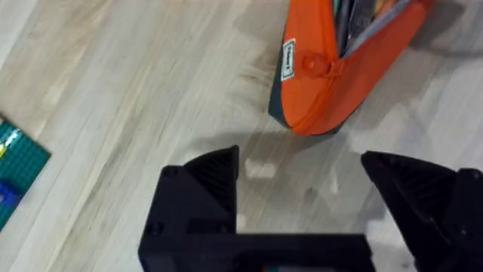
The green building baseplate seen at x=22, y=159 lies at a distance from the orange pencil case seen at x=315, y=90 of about 34.8cm.
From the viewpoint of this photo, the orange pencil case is 22.8cm away.
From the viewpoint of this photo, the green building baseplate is 33.2cm away.
